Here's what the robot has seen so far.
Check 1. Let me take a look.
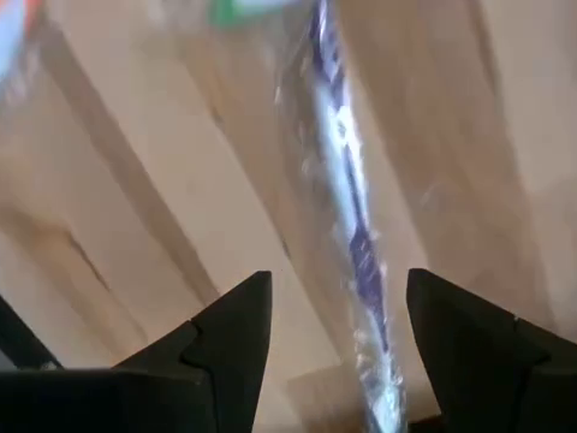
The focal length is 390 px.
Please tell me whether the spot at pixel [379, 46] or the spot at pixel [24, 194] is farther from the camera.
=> the spot at pixel [24, 194]
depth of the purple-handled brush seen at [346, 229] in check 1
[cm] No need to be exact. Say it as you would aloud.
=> fifteen centimetres
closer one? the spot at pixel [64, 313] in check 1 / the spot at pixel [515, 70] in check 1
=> the spot at pixel [515, 70] in check 1
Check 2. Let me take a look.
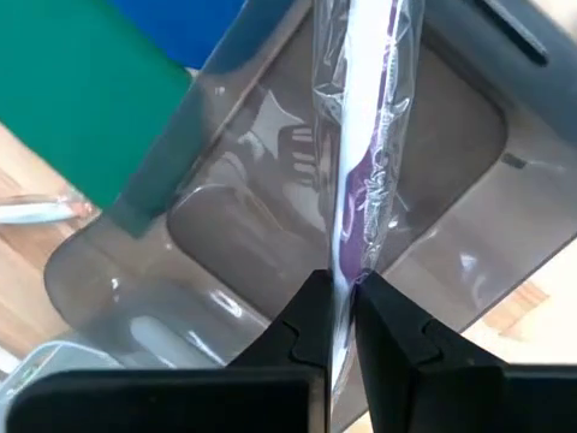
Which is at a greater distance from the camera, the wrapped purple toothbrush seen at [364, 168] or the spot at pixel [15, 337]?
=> the spot at pixel [15, 337]
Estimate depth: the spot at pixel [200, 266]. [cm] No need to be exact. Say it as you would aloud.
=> twenty-four centimetres
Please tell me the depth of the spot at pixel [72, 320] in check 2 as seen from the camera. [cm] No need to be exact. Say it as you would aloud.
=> twenty-seven centimetres
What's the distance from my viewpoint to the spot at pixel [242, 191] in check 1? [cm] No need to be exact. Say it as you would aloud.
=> fifteen centimetres
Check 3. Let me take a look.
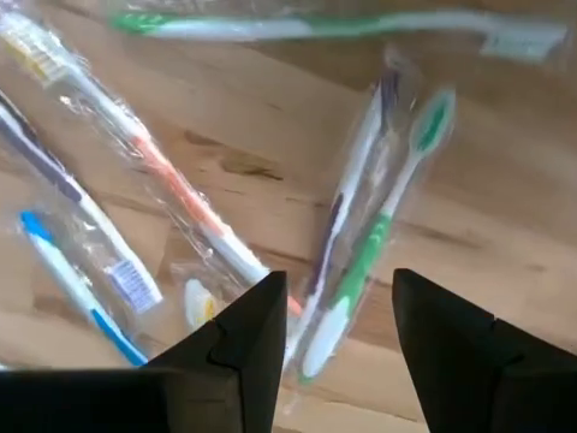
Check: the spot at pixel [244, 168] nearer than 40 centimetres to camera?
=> yes
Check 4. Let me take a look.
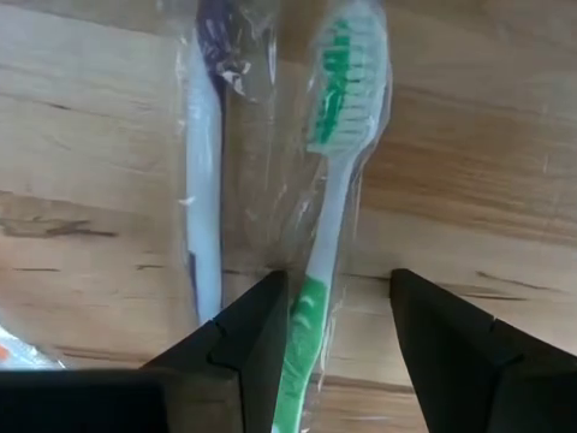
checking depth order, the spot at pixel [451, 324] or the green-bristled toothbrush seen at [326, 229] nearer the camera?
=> the spot at pixel [451, 324]
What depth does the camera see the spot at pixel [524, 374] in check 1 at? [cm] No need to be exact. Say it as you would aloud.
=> six centimetres
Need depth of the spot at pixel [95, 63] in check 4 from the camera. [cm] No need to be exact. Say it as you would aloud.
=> nine centimetres
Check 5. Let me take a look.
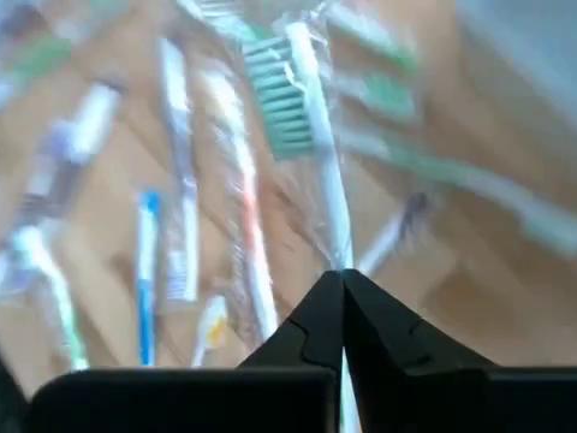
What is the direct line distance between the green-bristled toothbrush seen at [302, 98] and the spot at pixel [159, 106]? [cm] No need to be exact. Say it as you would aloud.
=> eleven centimetres
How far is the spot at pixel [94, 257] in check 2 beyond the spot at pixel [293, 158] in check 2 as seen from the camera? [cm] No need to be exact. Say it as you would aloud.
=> five centimetres
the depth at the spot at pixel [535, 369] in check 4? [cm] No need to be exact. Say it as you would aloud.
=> five centimetres
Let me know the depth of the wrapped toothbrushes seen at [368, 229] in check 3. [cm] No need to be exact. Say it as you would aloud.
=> twenty centimetres
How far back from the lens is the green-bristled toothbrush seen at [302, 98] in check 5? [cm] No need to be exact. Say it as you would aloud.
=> twenty-four centimetres
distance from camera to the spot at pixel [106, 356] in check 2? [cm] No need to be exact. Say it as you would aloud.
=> eighteen centimetres
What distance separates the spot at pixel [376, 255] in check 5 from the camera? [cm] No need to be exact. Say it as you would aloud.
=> twenty-two centimetres
